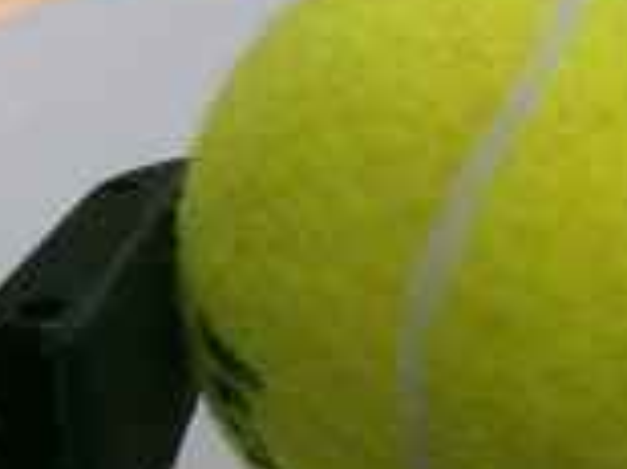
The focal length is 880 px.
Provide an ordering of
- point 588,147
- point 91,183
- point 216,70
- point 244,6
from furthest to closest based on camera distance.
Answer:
point 244,6 > point 216,70 > point 91,183 > point 588,147

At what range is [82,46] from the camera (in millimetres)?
355

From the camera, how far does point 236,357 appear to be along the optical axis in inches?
2.63

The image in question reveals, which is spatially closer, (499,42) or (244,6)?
(499,42)

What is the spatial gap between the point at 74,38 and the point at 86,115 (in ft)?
0.153

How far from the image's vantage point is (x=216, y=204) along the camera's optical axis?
68 millimetres

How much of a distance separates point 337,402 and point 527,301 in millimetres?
15

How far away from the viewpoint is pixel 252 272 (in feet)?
0.210

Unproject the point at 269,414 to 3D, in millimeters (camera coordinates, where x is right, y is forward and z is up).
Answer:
(-3, 66, -13)

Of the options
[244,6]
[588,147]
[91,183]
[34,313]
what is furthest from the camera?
[244,6]

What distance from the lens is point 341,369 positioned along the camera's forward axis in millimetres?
60

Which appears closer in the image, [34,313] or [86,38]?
[34,313]

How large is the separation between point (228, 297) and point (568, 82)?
0.029 metres

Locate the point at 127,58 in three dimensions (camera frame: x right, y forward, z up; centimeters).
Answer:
(-6.8, 35.0, 6.6)

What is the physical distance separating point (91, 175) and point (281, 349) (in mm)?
256

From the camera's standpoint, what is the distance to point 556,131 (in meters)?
0.055

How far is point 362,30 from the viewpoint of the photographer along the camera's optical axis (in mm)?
62

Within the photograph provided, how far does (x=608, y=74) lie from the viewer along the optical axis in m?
0.056

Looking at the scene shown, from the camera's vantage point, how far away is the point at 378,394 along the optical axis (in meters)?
0.059

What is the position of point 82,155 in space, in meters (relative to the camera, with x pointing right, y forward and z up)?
(-0.076, 0.314, 0.026)

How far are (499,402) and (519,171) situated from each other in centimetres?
1.5

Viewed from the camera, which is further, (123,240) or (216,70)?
(216,70)
